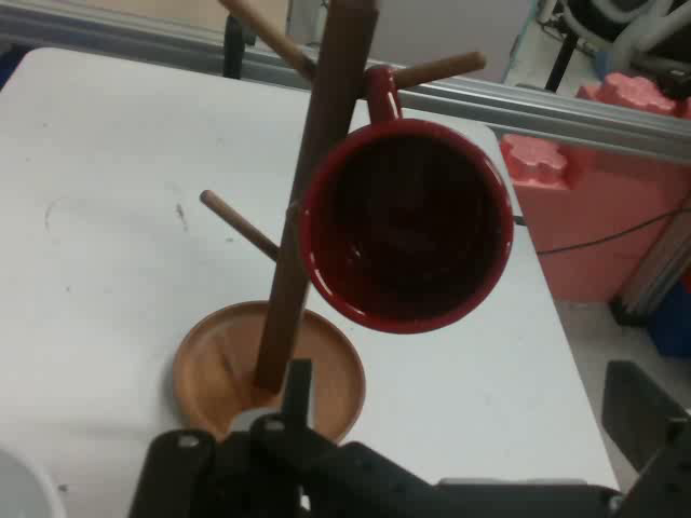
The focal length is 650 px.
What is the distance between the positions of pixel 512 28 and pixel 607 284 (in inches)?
24.85

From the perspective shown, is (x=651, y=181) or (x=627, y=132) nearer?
(x=627, y=132)

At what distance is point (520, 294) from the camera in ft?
2.163

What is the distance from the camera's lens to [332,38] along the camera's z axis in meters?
0.306

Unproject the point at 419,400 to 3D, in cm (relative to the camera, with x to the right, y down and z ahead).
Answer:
(6.0, 11.7, 53.4)

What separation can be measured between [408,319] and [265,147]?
501 millimetres

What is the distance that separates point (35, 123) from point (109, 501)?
1.469 ft

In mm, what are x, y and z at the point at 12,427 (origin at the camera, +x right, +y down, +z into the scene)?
(-228, 116, 449)

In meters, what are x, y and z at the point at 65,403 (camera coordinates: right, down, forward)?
(-0.201, 0.104, 0.471)

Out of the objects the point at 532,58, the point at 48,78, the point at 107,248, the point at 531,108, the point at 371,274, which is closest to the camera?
the point at 371,274

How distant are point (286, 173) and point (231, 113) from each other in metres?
0.127

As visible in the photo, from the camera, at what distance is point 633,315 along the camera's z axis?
148.8cm

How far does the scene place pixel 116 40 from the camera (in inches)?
37.43

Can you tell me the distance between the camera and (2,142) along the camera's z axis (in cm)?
66.9

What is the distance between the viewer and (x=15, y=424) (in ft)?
1.480

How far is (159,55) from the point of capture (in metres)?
0.976

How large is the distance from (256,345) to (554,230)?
0.972m

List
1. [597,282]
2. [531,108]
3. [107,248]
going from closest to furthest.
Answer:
[107,248] < [531,108] < [597,282]

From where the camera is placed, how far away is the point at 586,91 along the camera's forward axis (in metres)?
1.257

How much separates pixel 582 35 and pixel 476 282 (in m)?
1.538

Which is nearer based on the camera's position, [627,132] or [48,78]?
[48,78]

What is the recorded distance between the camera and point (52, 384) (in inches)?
18.88

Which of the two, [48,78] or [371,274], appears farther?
[48,78]
